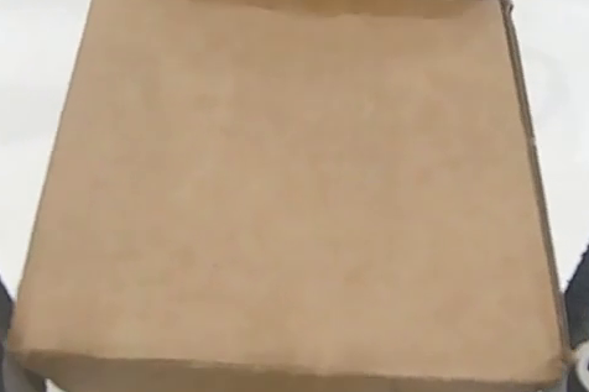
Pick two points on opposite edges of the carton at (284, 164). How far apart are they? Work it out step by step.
Real size ≈ 8.1 cm
Endpoints: (58, 139), (541, 194)
Size in the image = sqrt((541 - 58)^2 + (194 - 139)^2) = 486 px
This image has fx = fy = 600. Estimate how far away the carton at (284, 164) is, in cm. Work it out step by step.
Distance from the camera = focal length * real size / size in the image = 600 * 8.1 / 486 = 10.0 cm
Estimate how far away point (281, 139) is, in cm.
9.9
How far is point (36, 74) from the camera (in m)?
0.204
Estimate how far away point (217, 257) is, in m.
0.086
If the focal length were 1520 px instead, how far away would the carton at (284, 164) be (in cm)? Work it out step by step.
Distance from the camera = focal length * real size / size in the image = 1520 * 8.1 / 486 = 25.3 cm
